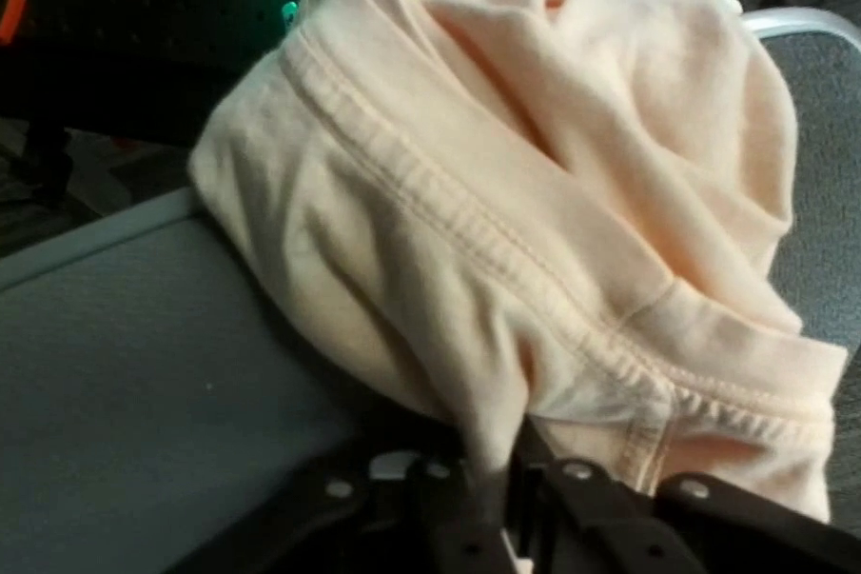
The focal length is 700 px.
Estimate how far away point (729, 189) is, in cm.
14.5
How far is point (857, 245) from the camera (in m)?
0.175
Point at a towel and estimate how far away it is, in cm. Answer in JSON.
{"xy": [493, 169], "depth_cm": 13.9}
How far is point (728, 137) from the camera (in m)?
0.149
